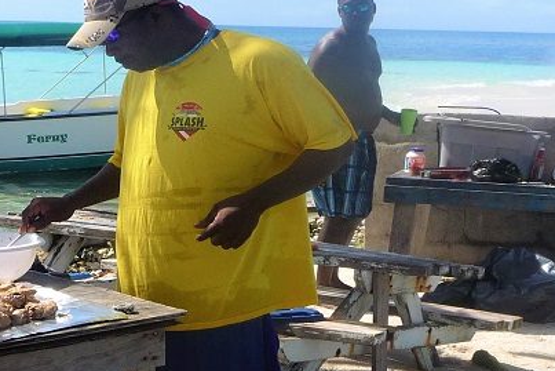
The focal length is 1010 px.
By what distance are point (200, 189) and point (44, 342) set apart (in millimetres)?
632

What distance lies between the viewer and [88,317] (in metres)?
2.50

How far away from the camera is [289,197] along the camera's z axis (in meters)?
2.66

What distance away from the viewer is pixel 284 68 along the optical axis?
2682mm

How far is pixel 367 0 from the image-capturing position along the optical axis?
20.2 feet

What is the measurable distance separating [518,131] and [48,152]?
1159 cm

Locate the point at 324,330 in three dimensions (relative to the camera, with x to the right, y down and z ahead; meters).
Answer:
(0.21, 0.64, 4.53)

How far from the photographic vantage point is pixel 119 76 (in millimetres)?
23266

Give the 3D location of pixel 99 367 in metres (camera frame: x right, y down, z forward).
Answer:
(-0.44, 0.45, 2.52)

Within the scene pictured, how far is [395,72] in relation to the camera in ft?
201

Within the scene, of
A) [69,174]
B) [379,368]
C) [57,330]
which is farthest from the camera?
[69,174]

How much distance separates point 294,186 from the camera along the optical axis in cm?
265

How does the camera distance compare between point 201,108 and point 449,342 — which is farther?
point 449,342

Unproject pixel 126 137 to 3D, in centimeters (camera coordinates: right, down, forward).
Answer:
(-46, -14, 303)

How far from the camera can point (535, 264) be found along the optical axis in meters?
6.51

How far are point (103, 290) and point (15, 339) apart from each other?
0.54 m

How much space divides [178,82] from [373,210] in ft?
17.7

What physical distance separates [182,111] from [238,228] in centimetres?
38

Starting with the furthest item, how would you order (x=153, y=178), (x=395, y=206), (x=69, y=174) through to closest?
(x=69, y=174)
(x=395, y=206)
(x=153, y=178)

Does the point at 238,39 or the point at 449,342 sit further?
the point at 449,342

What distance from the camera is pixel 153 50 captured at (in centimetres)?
278

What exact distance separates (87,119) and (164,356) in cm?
1511

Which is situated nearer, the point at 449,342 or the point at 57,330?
the point at 57,330
